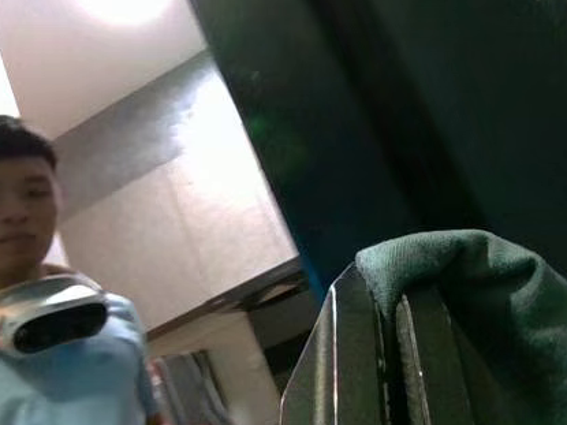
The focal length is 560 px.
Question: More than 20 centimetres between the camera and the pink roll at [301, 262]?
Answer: I can't answer that: there isn't a pink roll in the photo.

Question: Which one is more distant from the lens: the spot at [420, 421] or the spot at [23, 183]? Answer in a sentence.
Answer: Looking at the spot at [420, 421] and the spot at [23, 183], the one further back is the spot at [23, 183].

